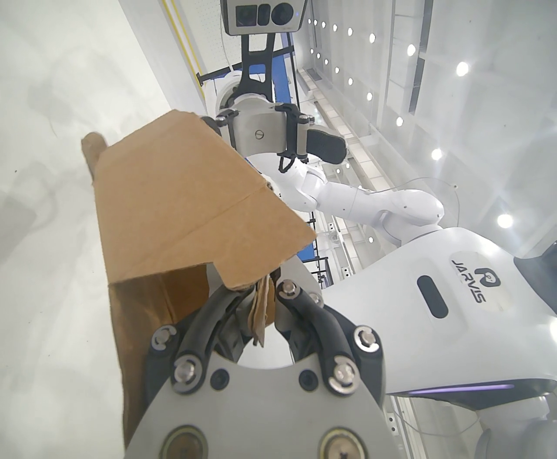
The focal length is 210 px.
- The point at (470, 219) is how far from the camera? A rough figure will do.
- 3.74 meters
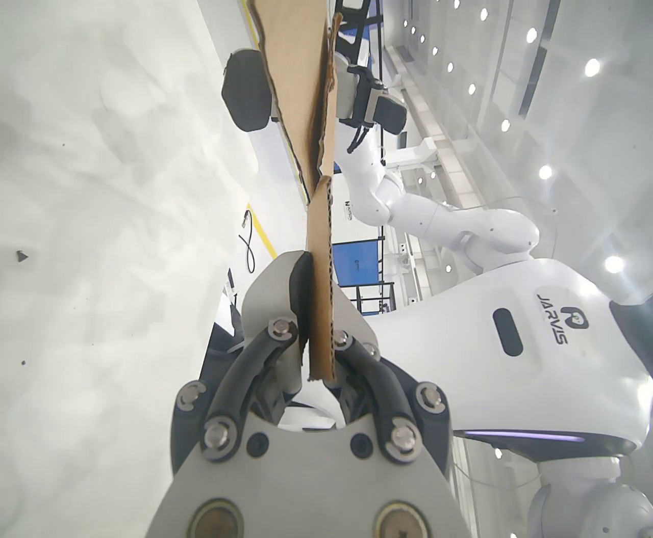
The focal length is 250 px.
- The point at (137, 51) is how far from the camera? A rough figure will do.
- 0.27 meters
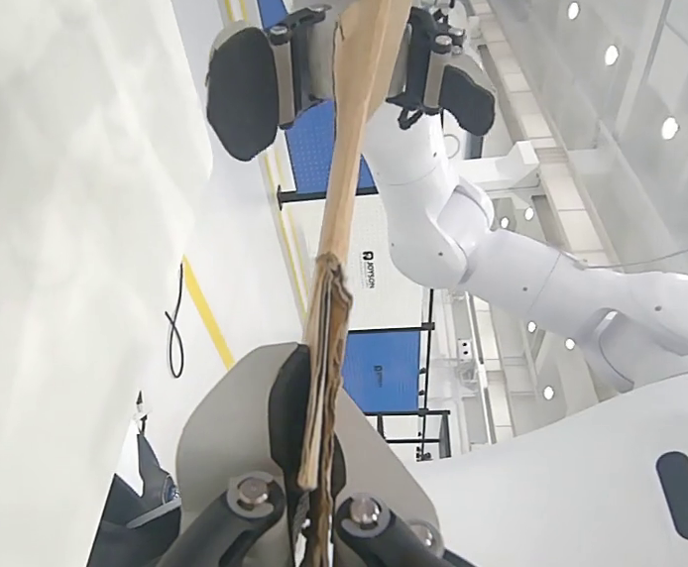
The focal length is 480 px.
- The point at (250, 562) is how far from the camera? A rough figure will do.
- 0.08 meters
